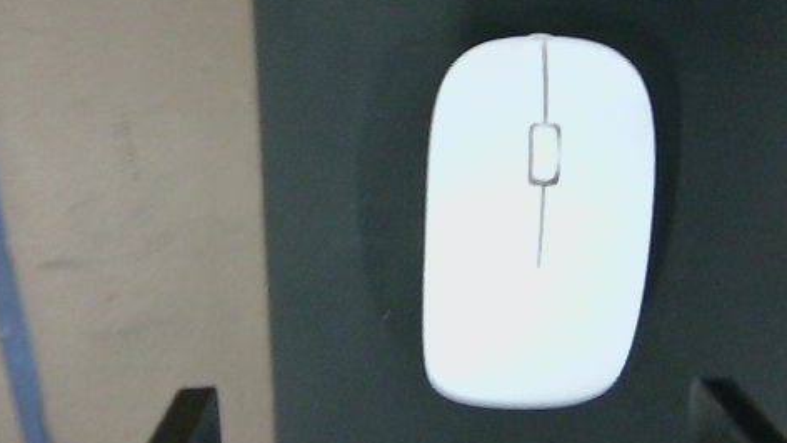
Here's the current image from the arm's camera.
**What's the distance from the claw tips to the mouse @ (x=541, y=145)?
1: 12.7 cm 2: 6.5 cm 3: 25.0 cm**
2

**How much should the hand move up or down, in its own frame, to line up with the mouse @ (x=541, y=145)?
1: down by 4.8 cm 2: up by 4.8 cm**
2

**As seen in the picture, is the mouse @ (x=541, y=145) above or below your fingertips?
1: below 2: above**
2

